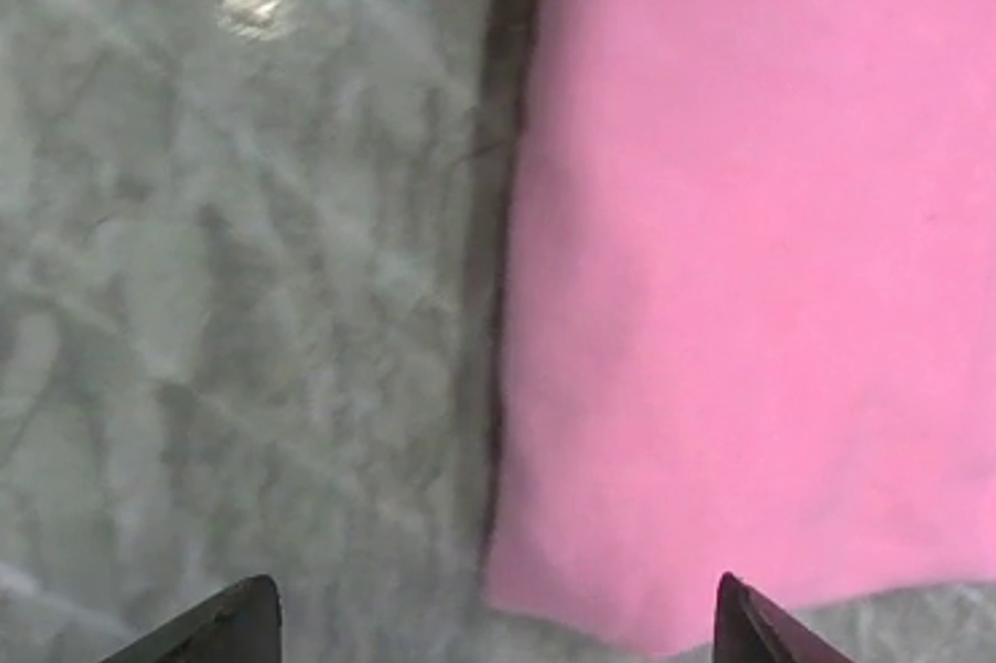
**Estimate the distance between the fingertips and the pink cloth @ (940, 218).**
roughly 11.5 centimetres

